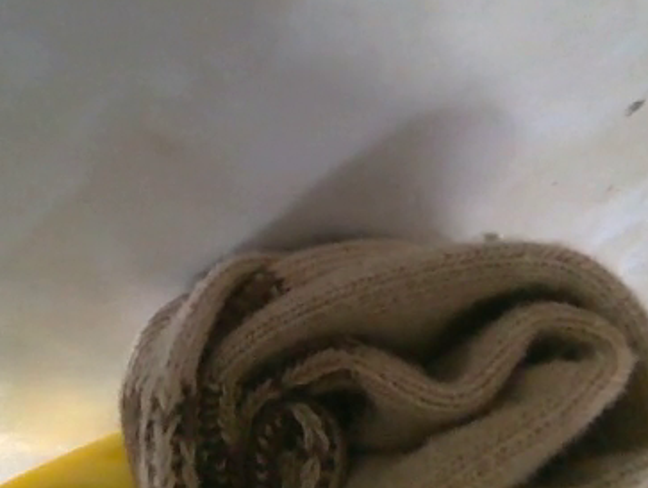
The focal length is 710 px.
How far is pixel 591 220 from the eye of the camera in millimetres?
96

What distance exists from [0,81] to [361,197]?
0.037 m

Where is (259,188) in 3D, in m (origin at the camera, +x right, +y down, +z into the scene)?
(-0.006, -0.005, 0.064)

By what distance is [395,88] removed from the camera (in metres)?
0.060

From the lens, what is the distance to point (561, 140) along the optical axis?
77 millimetres

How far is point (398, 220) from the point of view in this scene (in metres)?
0.078

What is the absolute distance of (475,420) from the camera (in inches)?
2.71

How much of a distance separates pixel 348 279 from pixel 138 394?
0.084ft

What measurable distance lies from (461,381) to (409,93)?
0.028 meters

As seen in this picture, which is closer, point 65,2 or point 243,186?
point 65,2

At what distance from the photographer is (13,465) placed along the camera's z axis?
0.094 meters

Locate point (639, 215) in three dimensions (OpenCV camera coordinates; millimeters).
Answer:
(44, -4, 100)

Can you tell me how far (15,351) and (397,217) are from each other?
1.69 inches

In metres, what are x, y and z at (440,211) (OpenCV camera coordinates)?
(0.013, -0.004, 0.080)

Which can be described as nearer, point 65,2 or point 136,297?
point 65,2

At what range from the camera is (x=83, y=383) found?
8.2 cm

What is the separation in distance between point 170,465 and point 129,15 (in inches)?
1.64

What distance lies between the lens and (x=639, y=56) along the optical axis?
0.228 feet

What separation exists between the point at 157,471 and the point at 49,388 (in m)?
0.022

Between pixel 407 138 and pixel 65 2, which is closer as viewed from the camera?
pixel 65 2

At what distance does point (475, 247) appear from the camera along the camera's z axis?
0.071 m
